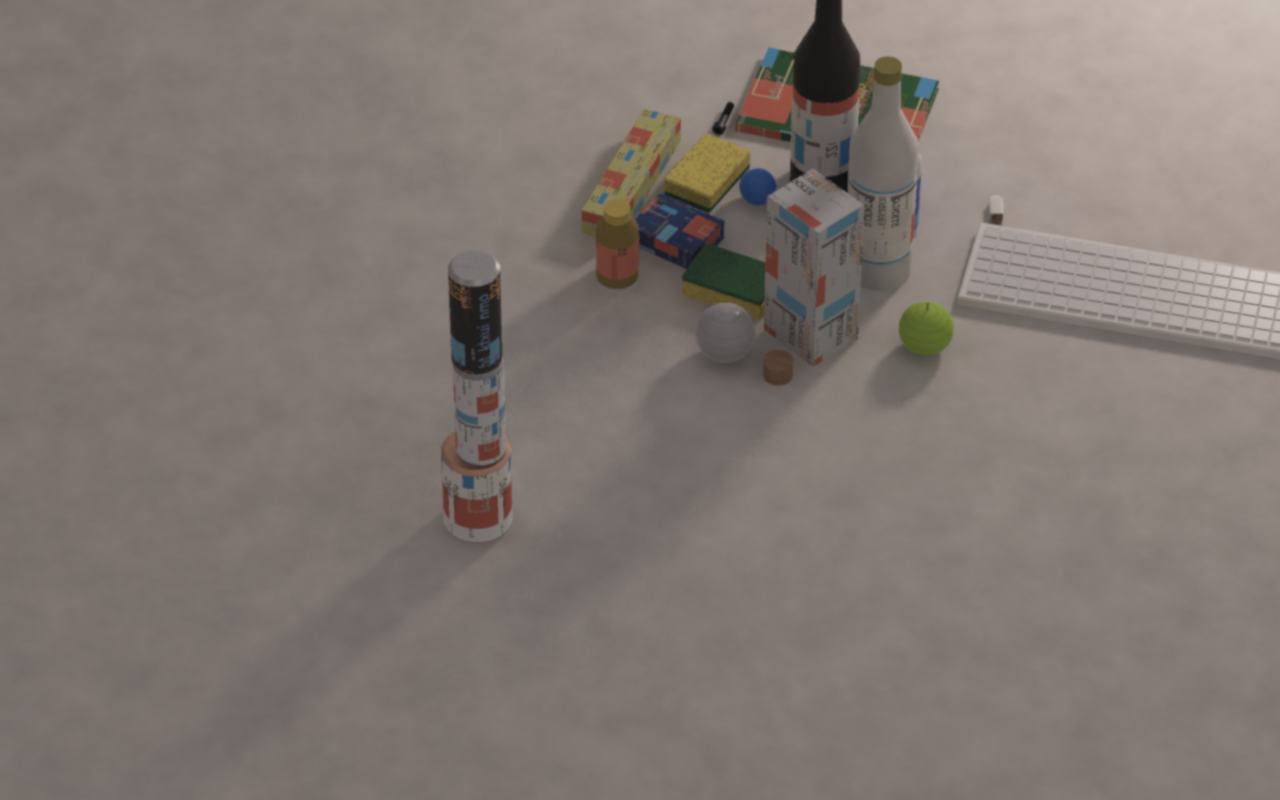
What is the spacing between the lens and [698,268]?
5249mm

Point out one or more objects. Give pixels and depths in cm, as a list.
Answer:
- cylinder [778, 367]: 514.4 cm

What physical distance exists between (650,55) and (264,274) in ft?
1.91

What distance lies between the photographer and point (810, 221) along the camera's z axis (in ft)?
16.57

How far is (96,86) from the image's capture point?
5.52 m

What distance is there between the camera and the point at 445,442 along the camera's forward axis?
16.201ft

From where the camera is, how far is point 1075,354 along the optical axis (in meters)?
5.19

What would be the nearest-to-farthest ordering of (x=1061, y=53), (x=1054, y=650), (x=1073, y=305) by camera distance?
(x=1054, y=650), (x=1073, y=305), (x=1061, y=53)

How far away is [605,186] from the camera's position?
533.7cm

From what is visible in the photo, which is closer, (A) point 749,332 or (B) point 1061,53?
(A) point 749,332

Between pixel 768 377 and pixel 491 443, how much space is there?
404mm

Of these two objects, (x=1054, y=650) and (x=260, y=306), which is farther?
(x=260, y=306)

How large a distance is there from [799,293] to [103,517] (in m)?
0.80

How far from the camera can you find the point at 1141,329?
520.5 centimetres

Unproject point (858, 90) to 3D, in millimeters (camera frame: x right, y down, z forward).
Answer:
(247, -351, 5289)

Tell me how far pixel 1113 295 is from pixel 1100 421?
186 millimetres

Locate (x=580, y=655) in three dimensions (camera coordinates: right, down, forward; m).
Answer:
(-0.062, 0.266, 4.869)

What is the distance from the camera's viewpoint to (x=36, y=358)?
17.018 ft
